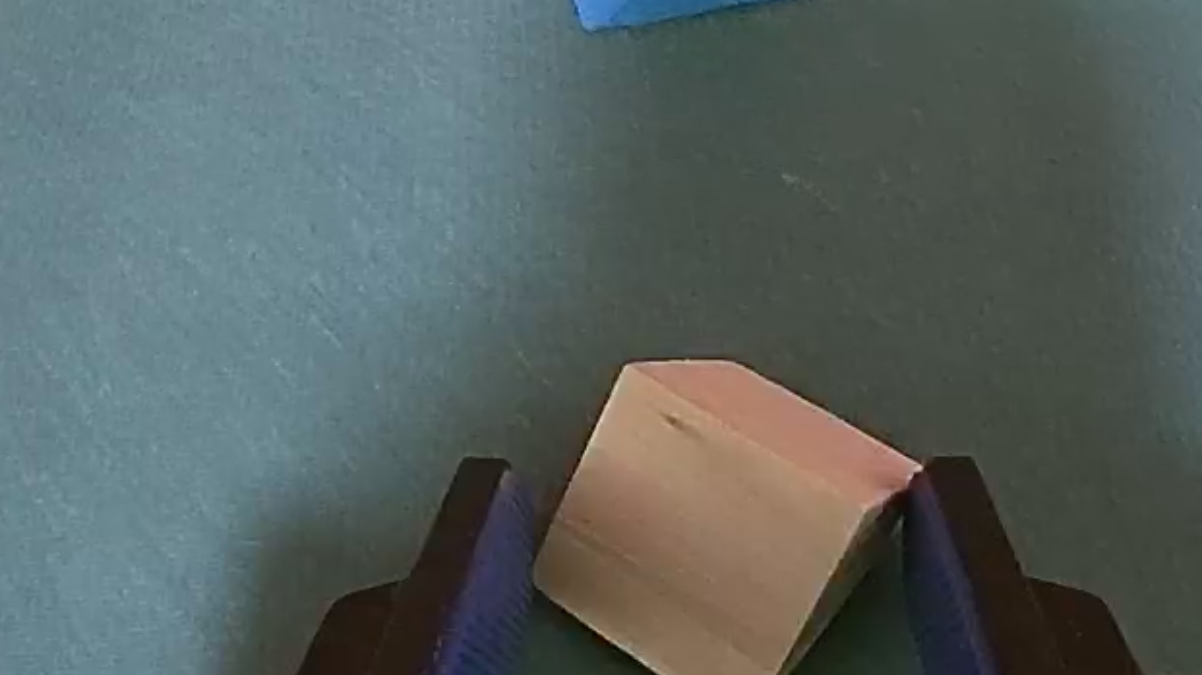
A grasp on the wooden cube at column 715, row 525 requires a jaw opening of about 3 centimeters.
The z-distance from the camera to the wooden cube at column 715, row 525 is 12 centimeters.
